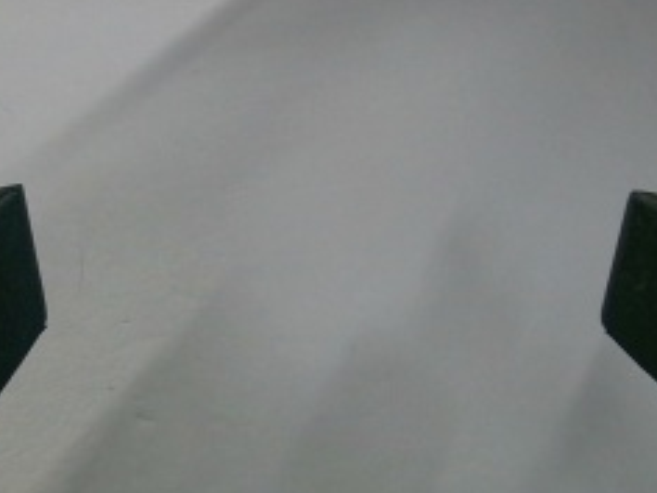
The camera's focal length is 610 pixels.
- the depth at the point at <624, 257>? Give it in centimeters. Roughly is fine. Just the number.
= 8
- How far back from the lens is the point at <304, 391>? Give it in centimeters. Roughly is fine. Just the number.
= 13
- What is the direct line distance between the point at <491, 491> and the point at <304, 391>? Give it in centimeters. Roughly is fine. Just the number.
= 4
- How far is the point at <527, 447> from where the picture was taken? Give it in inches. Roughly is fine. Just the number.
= 5
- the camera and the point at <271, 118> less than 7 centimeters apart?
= No
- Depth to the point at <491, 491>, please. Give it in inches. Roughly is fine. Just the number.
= 5
